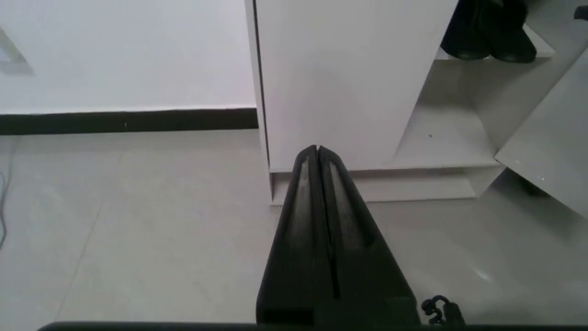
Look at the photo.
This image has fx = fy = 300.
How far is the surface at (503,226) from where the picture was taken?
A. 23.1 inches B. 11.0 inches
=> A
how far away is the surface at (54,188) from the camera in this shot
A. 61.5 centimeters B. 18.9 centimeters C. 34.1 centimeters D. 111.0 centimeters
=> A
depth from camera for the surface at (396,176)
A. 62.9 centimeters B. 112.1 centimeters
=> A
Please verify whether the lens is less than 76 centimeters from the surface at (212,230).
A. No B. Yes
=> B
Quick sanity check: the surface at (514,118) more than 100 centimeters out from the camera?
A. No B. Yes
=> A
